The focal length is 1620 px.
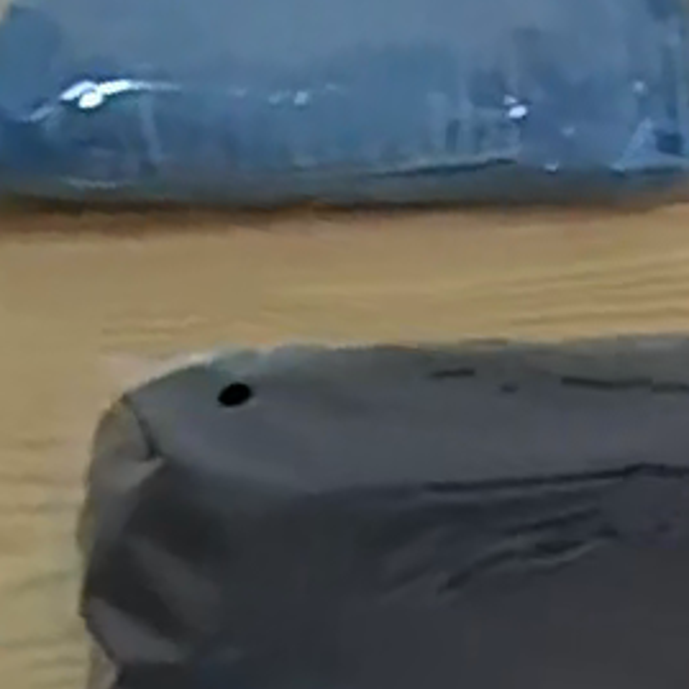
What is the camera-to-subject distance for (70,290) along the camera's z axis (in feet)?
1.68

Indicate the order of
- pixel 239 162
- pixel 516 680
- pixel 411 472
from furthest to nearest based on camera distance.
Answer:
pixel 239 162 → pixel 411 472 → pixel 516 680

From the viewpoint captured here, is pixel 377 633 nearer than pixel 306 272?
Yes

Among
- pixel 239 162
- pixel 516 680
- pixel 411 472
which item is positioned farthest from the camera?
pixel 239 162

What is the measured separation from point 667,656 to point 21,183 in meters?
0.27

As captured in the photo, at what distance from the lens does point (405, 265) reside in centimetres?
49.6

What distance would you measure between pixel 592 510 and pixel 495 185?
187 millimetres

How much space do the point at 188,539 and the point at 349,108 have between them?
0.658 ft

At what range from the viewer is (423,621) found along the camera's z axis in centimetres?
30.7

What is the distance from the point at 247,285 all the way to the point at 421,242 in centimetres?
5.5

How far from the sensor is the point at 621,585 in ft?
1.03

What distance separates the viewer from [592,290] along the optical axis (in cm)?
47.5

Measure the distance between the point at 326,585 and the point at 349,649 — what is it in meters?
0.02

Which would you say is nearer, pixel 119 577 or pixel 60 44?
pixel 119 577

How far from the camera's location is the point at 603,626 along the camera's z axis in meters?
0.31

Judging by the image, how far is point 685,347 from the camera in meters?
0.36

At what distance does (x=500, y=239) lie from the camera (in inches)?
19.54

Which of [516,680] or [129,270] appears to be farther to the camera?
[129,270]

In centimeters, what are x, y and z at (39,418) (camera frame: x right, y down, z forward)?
(-8.7, 2.2, 47.8)

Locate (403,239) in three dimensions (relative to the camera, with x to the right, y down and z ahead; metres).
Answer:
(0.018, -0.032, 0.503)

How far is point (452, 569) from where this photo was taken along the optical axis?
31.5cm

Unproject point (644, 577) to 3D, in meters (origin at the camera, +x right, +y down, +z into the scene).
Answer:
(0.059, 0.046, 0.314)

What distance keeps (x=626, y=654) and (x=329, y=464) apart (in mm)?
75
